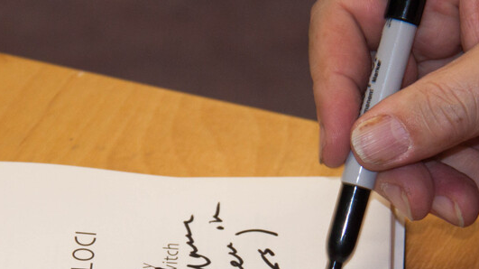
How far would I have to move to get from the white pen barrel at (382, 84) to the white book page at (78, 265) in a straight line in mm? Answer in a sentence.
It comes to 130mm.

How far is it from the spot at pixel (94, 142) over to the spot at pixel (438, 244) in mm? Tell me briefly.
139mm

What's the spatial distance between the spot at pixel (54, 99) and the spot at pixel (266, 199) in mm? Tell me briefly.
102mm

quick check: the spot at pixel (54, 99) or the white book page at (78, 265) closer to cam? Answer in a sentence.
It's the white book page at (78, 265).

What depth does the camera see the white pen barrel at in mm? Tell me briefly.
431mm or so.

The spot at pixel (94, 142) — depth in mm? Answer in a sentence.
Its depth is about 461mm.

